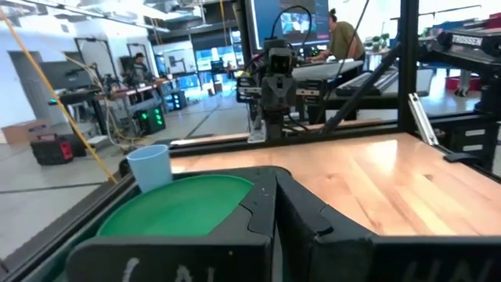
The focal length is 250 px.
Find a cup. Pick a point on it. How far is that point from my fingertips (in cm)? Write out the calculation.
Where the fingertips would meet: pixel (276, 187), depth ~ 11.0 cm
Cup: pixel (149, 160), depth ~ 47.7 cm
Forward = object depth - fingertip depth = 47.7 - 11.0 = 36.7 cm
Right of the fingertips ~ -20.5 cm
Down from the fingertips ~ 1.2 cm
Distance = sqrt(forward**2 + right**2 + down**2) = sqrt(36.7**2 + (-20.5)**2 + 1.2**2) = 42.1 cm
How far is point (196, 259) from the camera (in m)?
0.035
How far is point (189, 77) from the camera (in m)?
5.528
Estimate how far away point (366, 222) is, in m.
0.371
